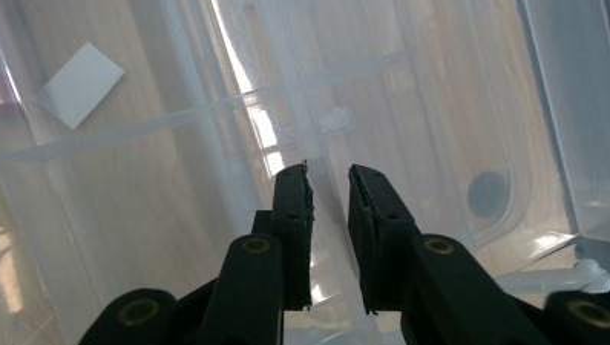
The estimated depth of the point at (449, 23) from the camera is 29.7 cm.
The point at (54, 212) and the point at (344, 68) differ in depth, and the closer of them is the point at (54, 212).
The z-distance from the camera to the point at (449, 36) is 29.6 cm.
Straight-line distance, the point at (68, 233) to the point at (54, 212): 1.7 cm.
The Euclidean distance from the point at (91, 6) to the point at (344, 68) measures 18.5 cm.
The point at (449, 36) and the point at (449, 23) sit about 1.1 cm from each other.
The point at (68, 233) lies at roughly 21.8 cm from the camera.
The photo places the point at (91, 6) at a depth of 21.8 cm.
